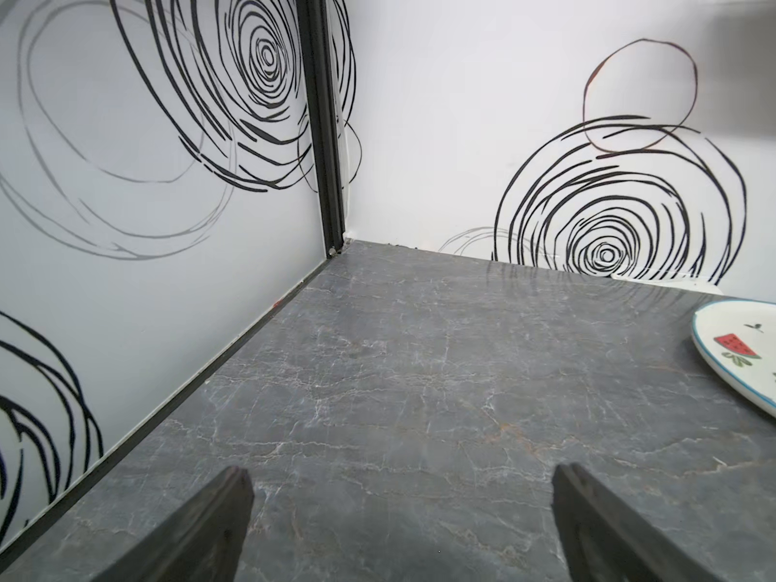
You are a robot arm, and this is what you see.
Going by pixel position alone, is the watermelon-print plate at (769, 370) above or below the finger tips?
Above
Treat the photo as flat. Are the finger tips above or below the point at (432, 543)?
Above
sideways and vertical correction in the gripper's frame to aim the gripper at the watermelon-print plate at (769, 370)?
Right by 13.4 inches and down by 4.1 inches
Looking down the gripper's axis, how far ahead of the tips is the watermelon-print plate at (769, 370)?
6.8 inches
